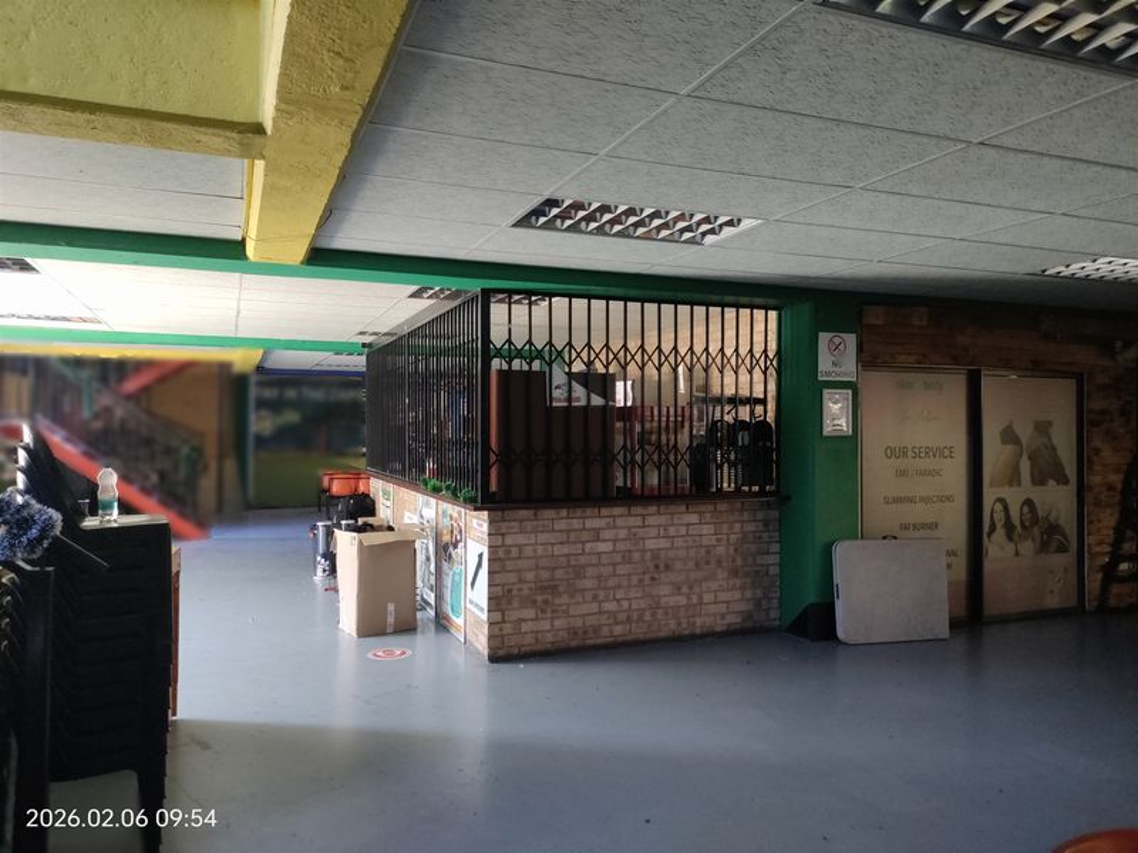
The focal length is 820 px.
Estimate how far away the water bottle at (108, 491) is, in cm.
297.0
